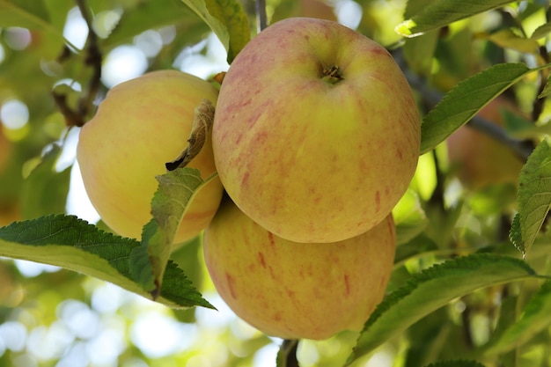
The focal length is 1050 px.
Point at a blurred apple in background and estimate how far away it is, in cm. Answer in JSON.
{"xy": [484, 151], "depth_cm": 67.6}
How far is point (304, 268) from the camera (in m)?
0.411
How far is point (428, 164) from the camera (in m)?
0.648
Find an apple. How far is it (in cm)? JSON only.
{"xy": [316, 130], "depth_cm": 35.7}
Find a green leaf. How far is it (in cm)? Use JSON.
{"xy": [165, 223], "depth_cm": 35.6}
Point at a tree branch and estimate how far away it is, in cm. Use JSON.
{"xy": [473, 122], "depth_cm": 60.8}
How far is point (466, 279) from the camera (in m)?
0.389
